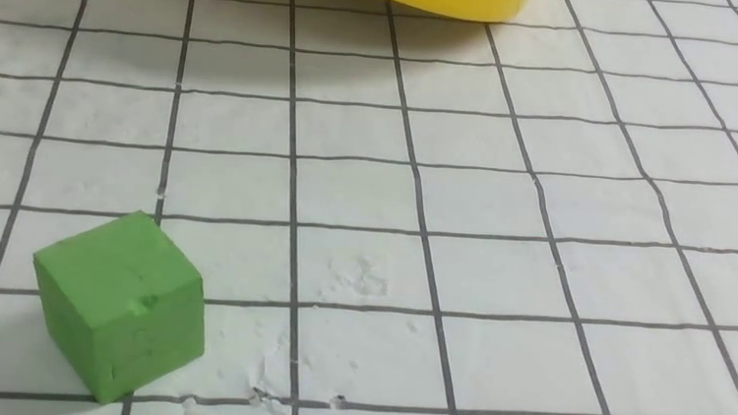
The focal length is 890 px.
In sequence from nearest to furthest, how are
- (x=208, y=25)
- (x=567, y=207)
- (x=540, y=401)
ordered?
(x=540, y=401), (x=567, y=207), (x=208, y=25)

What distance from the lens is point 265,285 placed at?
0.952 ft

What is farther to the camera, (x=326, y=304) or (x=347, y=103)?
(x=347, y=103)

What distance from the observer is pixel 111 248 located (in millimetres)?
245

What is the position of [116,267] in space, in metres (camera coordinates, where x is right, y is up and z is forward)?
(-0.069, -0.016, 0.240)

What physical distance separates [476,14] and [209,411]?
8.61 inches

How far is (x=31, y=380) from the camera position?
250mm

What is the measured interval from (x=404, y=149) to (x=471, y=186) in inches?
1.24

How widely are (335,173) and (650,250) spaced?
0.390ft

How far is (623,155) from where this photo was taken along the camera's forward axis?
0.372 m

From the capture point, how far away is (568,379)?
0.277 m

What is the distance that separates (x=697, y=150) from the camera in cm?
38.1

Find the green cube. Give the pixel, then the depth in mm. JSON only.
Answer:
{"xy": [120, 305], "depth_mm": 230}

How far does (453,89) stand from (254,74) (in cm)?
8.6

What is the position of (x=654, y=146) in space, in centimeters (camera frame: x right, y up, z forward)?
(11.8, 2.5, 38.0)

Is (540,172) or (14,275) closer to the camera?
(14,275)

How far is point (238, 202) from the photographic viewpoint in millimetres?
320

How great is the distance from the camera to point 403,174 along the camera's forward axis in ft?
1.127
